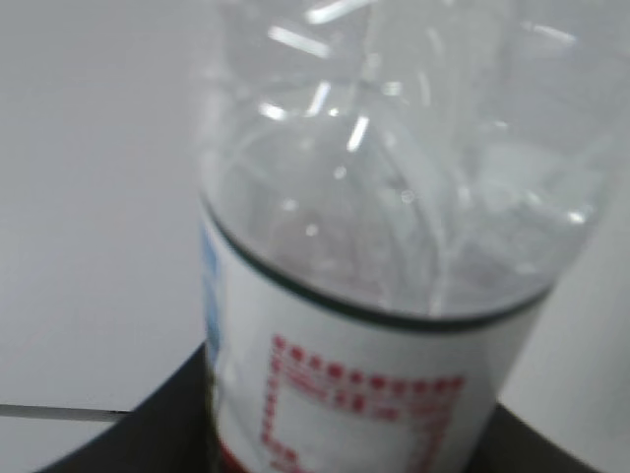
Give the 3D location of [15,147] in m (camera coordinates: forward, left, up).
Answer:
(0.314, 0.192, 0.047)

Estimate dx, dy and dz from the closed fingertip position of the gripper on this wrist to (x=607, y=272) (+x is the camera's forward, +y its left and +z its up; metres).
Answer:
(0.132, -0.148, 0.009)

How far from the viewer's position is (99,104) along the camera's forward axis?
324 millimetres

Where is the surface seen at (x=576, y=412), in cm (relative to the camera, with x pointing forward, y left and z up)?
(26.8, -14.3, -10.5)

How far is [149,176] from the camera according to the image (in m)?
0.322

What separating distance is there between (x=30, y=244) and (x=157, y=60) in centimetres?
14.5

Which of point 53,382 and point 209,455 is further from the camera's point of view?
point 53,382

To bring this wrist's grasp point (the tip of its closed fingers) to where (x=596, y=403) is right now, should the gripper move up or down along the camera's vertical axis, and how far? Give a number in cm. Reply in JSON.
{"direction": "down", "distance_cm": 5.9}

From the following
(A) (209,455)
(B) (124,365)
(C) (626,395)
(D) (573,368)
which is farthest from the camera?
(B) (124,365)

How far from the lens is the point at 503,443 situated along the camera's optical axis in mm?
73

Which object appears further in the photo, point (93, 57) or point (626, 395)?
point (93, 57)

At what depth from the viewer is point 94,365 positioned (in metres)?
0.307

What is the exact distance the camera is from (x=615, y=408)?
9.39 inches

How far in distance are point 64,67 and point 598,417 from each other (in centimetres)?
37.7

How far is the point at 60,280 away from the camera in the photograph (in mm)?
309

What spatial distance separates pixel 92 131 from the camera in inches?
12.65

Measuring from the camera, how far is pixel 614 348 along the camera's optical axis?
0.795 feet

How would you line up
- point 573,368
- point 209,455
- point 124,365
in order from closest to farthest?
point 209,455 < point 573,368 < point 124,365

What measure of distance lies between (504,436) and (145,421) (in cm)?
5.6

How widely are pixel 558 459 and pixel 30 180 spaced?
0.331 meters

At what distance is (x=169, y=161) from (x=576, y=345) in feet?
0.888

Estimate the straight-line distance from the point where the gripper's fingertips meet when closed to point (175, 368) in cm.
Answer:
22.1

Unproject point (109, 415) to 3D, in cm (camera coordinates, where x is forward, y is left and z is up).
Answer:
(30.7, 12.9, -12.2)

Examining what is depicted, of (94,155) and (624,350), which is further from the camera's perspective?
(94,155)

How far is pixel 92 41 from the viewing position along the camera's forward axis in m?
0.327

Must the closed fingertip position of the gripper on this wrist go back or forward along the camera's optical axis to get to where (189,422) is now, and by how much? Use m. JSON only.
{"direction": "back", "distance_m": 0.043}
